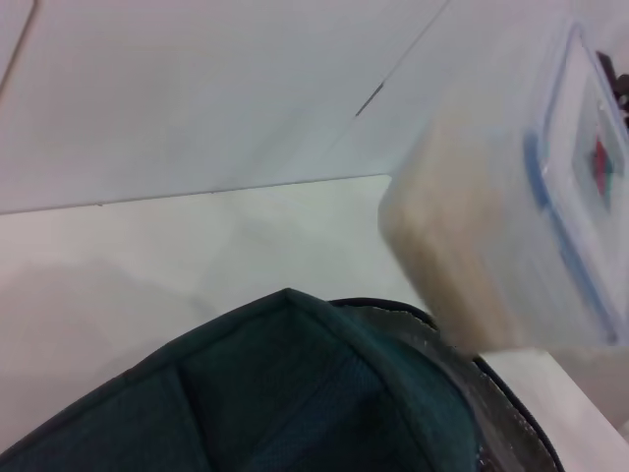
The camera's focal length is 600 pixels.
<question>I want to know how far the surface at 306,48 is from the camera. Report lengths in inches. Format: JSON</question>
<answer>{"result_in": 17.7}</answer>
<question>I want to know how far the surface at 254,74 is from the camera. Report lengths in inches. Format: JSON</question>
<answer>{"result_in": 17.2}</answer>
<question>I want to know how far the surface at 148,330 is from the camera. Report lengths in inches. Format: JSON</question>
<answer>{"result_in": 16.3}</answer>
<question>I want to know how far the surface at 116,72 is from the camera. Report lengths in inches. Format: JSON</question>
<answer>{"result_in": 13.9}</answer>
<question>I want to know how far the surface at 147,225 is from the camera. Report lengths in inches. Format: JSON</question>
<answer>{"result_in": 18.8}</answer>
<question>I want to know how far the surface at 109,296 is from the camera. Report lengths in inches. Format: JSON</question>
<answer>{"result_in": 16.2}</answer>
